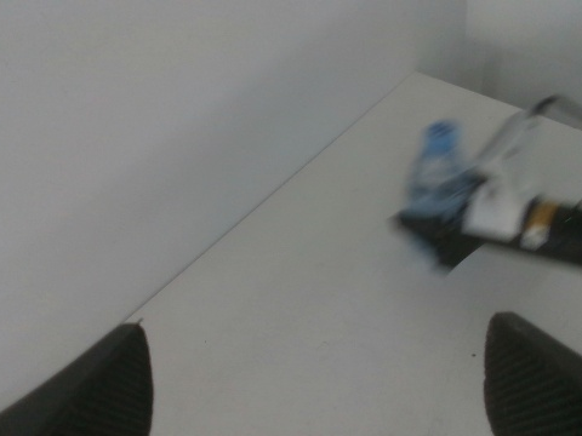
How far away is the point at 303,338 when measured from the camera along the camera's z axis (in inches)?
25.37

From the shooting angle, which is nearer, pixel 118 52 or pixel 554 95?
pixel 118 52

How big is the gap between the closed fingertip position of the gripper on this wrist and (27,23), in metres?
0.44

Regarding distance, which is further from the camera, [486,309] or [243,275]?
[243,275]

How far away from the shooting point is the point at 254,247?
2.470ft

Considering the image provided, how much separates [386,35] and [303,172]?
0.23 metres

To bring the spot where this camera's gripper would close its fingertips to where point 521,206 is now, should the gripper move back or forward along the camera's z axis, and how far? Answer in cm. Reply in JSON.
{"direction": "forward", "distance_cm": 37.7}

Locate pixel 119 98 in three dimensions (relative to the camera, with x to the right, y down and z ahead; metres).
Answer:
(-0.168, -0.117, 0.543)

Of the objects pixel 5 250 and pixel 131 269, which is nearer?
pixel 5 250

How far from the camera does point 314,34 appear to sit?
2.294 feet

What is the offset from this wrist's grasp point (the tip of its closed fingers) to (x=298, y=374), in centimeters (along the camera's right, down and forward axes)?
(0.3, 14.5, 49.8)

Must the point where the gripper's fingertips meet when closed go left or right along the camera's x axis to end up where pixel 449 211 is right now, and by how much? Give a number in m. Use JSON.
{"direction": "right", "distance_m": 0.148}

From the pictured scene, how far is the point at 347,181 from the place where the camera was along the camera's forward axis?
2.589 ft

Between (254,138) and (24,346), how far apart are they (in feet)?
1.18

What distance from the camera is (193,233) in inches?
28.18

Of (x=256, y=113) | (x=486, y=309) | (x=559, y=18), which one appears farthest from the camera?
(x=559, y=18)

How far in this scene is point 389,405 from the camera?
565 millimetres

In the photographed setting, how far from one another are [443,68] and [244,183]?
1.456 feet

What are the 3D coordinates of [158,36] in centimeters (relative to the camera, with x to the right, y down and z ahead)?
(-13.0, -17.7, 54.1)

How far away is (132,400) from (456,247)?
1.559 ft

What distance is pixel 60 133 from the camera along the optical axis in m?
0.52

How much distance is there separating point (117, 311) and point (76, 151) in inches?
9.27

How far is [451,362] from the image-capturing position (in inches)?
22.46

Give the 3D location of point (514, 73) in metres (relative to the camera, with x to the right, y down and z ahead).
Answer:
(0.379, -0.246, 0.929)

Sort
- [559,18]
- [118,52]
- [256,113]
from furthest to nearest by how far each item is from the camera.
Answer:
1. [559,18]
2. [256,113]
3. [118,52]

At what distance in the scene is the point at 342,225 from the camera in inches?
29.04

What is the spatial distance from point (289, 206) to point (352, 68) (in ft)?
0.71
